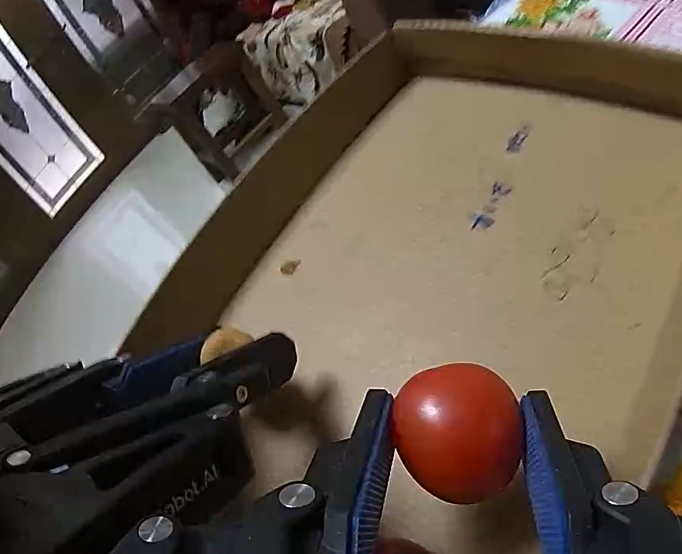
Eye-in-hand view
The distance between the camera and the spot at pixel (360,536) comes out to 0.072 m.
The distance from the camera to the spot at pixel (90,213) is 2.698 m.
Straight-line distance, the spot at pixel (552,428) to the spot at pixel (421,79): 0.257 m.
